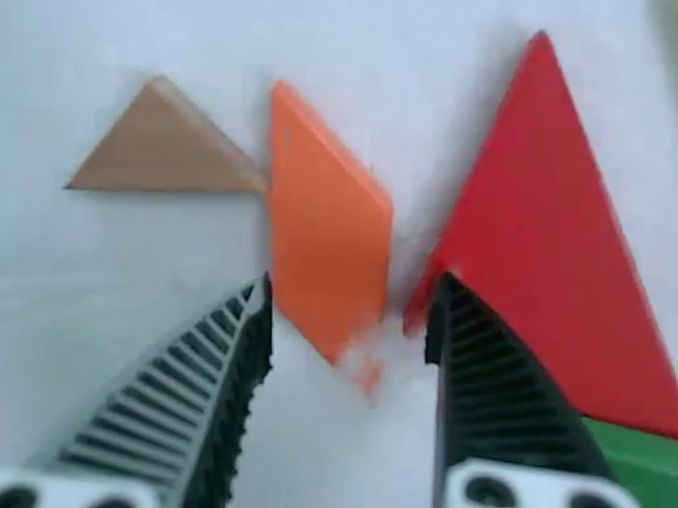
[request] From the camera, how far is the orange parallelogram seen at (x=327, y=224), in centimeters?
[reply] The orange parallelogram seen at (x=327, y=224) sits 13.4 cm from the camera.
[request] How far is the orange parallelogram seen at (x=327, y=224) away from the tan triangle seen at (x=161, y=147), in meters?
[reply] The estimated distance from the tan triangle seen at (x=161, y=147) to the orange parallelogram seen at (x=327, y=224) is 0.042 m.
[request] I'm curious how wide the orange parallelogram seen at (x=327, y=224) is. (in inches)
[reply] The estimated width of the orange parallelogram seen at (x=327, y=224) is 1.1 in.
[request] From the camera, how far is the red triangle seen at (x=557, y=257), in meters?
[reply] The red triangle seen at (x=557, y=257) has a depth from the camera of 0.128 m.
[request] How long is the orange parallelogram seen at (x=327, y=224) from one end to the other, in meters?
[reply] The true length of the orange parallelogram seen at (x=327, y=224), not its pixel size, is 0.057 m.
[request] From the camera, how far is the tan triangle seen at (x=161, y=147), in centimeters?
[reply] In camera coordinates, the tan triangle seen at (x=161, y=147) has a depth of 13.9 cm.
